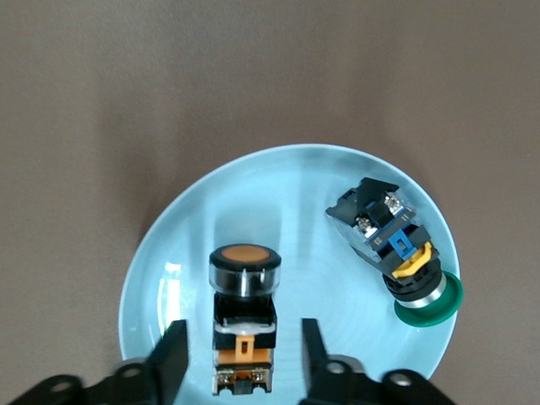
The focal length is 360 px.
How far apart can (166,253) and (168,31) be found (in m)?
0.11

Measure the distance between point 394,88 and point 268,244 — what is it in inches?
4.25

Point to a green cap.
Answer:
(431, 309)

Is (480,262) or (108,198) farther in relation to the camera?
(480,262)

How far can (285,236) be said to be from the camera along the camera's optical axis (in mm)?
196

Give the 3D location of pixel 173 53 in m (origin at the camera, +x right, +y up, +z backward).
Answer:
(-0.045, 0.070, -0.167)

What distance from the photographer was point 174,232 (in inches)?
6.99

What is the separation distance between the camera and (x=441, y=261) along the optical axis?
0.20 m

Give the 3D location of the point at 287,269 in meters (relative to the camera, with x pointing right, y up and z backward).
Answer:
(0.010, -0.038, -0.201)

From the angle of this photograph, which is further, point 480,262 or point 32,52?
point 480,262

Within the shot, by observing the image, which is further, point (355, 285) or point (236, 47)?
point (355, 285)

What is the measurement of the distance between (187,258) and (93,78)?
97 millimetres

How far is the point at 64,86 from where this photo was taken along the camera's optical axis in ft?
0.53

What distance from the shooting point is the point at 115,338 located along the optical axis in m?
0.19

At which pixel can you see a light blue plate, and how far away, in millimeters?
(292, 189), 189 millimeters

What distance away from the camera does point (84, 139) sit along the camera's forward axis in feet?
0.55

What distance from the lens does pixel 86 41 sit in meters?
0.16

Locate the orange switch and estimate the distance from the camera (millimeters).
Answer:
[244, 295], 161 millimeters

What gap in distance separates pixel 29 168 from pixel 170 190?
65 millimetres

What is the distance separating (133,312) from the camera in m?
0.18
